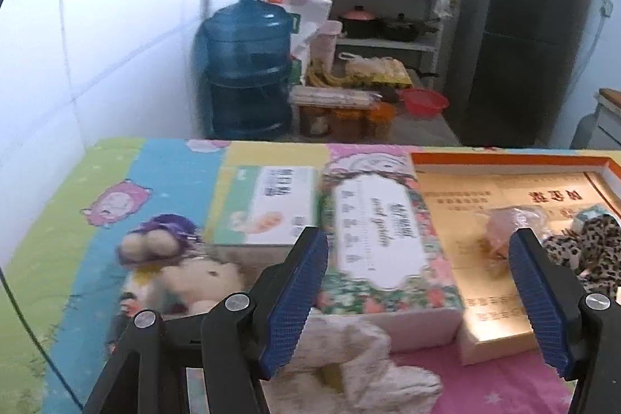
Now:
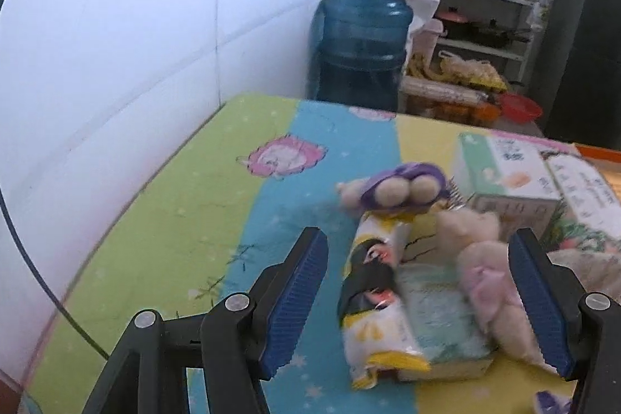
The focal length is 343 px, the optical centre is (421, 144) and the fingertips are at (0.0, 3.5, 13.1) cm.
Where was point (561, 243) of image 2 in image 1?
[317, 296]
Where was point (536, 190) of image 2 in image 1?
[278, 234]
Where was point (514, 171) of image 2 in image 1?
[268, 211]
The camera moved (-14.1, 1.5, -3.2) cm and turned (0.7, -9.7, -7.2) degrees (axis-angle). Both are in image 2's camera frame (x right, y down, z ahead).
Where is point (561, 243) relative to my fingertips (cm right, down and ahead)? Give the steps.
Same point in image 1: (317, 296)
Lens distortion: too large to triangulate
Depth ≈ 22.4 cm
Right of the camera ≈ 10.0 cm
Down from the camera ≈ 7.1 cm
Offset = (right, down, depth) - fingertips = (10.0, 7.1, 22.4) - (0.0, 3.5, 13.1) = (10.0, 3.6, 9.3) cm
Is that point where the fingertips would close? no
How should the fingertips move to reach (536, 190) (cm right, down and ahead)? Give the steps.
Same point in image 1: (278, 234)
Lens distortion: too large to triangulate
Depth ≈ 23.6 cm
Right of the camera ≈ 8.3 cm
Down from the camera ≈ 3.3 cm
Offset = (right, down, depth) - fingertips = (8.3, 3.3, 23.6) - (0.0, 3.5, 13.1) = (8.3, -0.2, 10.5) cm
Is that point where the fingertips would close? no
